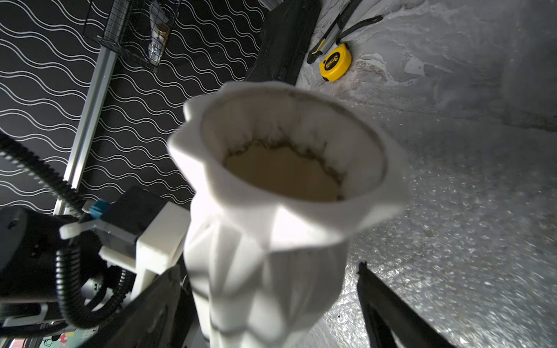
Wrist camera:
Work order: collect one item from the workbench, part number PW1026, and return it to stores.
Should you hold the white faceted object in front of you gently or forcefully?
Gently

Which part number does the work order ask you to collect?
PW1026

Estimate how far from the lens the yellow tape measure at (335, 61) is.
Approx. 37 cm.

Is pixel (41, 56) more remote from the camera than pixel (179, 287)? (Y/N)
Y.

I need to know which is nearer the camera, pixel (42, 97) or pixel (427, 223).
Pixel (427, 223).

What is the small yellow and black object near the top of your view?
a tape measure

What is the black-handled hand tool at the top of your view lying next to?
It is lying next to the yellow tape measure.

